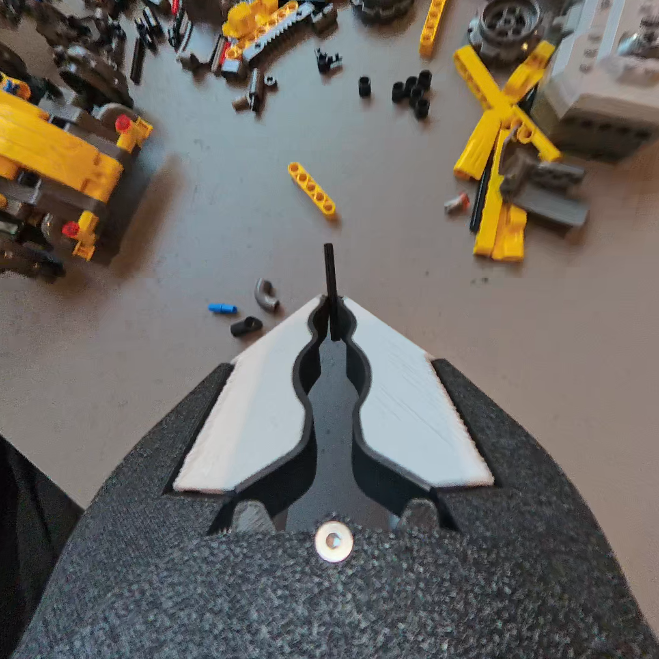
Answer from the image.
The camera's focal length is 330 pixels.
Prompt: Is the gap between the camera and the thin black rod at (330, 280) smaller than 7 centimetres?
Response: no

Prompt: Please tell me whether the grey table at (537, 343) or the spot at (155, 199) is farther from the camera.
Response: The spot at (155, 199) is further.

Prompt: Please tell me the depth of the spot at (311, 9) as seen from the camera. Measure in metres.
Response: Its depth is about 0.204 metres.

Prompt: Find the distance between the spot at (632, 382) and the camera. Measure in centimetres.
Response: Approximately 15.3 centimetres.

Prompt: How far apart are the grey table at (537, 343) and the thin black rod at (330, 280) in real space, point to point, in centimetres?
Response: I get 10.8 centimetres.

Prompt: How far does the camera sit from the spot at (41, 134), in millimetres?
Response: I'd say 166 millimetres.

